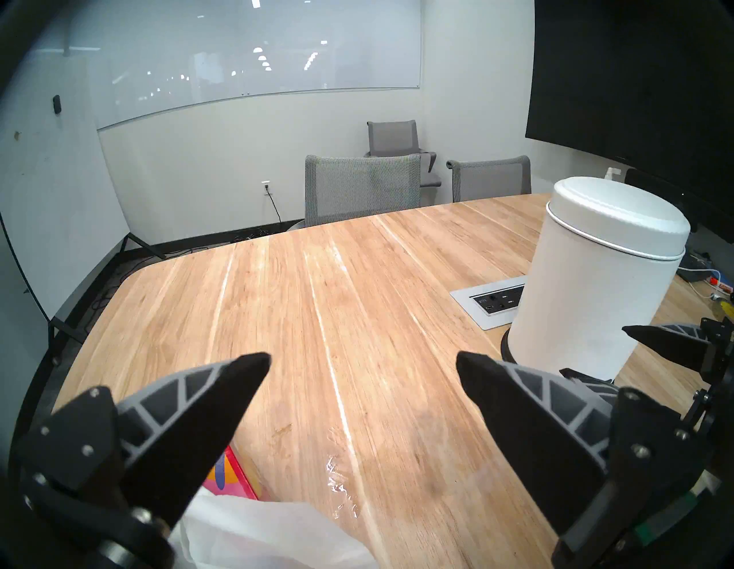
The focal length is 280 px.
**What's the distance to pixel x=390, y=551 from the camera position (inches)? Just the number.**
9.0

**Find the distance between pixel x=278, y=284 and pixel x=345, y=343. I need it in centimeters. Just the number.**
24.8

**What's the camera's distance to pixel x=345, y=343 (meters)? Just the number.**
0.467

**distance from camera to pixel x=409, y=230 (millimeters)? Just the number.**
848

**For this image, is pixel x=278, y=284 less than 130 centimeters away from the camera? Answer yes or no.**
yes

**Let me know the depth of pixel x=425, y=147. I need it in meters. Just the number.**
2.534

